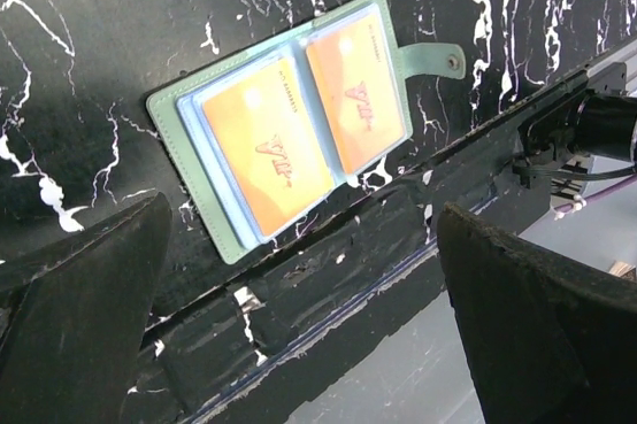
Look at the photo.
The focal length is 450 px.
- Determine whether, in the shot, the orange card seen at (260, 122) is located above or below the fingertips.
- Above
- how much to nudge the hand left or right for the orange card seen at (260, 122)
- Left by 23 mm
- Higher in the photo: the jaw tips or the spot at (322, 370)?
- The jaw tips
